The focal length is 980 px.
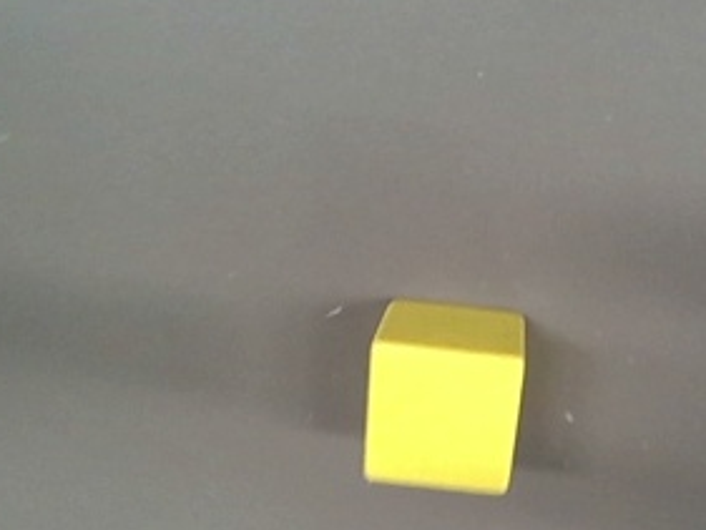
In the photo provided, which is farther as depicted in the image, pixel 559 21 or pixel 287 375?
pixel 287 375

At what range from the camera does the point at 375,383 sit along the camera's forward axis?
31.5cm

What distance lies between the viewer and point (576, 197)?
1.099ft

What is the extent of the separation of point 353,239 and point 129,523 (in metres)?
0.153

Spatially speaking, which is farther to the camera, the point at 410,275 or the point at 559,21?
the point at 410,275

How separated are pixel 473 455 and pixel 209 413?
11.5 cm

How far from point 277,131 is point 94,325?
103 mm

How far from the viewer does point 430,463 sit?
31.9 centimetres

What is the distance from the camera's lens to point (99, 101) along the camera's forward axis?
0.356m

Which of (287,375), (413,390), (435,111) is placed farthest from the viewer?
(287,375)

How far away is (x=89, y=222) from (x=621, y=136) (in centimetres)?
19.1

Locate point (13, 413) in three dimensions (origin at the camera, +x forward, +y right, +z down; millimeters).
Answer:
(395, -130, 59)

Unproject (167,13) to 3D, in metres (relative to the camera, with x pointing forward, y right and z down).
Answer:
(0.344, -0.060, -0.082)

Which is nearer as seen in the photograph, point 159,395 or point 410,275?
point 410,275

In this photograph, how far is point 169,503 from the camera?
395mm

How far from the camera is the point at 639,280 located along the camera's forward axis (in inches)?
13.31

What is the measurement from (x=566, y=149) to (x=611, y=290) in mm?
53

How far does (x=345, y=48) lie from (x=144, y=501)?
0.194m

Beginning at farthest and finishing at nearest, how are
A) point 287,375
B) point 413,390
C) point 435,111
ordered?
point 287,375 > point 435,111 > point 413,390

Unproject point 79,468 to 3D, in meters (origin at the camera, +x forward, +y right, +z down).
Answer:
(0.397, -0.107, 0.081)

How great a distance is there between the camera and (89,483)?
1.306 feet

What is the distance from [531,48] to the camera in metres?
0.325

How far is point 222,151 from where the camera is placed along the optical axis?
1.158 ft
